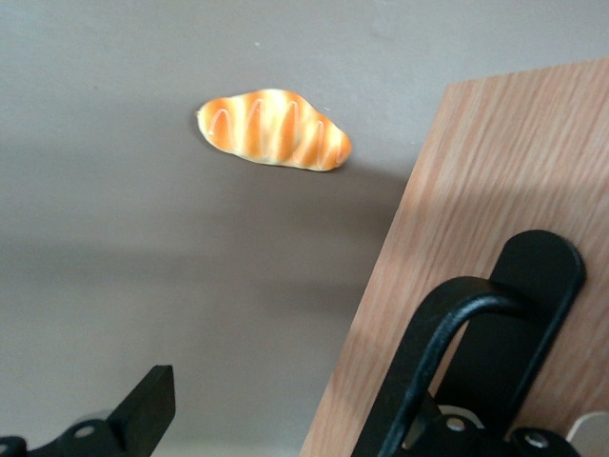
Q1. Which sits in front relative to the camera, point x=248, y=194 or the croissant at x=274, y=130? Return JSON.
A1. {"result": "croissant at x=274, y=130"}

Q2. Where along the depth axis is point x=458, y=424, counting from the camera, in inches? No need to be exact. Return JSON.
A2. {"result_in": 4}

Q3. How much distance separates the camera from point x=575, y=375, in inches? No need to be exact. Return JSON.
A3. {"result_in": 4}

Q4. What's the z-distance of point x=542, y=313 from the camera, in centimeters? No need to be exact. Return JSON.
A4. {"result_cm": 12}

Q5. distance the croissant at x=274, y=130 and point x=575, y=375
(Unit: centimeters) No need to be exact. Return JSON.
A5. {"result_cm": 25}

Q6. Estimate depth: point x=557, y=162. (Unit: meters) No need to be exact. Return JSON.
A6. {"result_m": 0.13}

